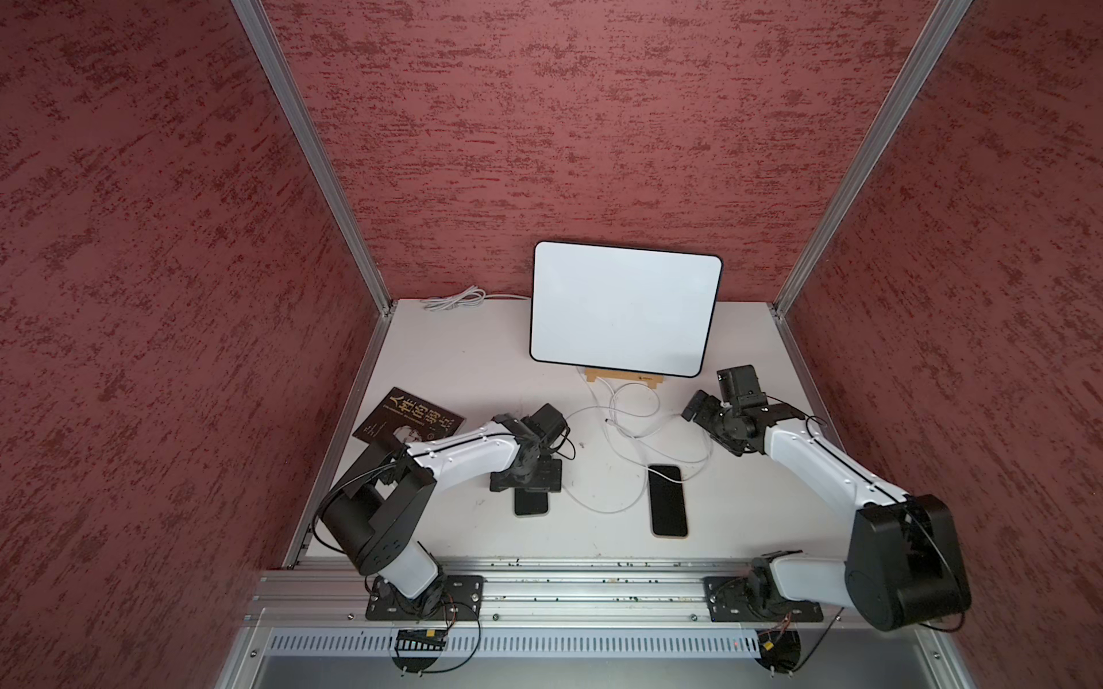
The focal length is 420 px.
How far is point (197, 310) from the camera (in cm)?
63.6
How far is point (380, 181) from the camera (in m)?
0.977
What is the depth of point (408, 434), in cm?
94.5
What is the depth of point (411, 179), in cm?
97.0
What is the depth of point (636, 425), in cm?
97.4
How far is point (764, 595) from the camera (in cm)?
66.9
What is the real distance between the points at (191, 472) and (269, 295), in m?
0.324
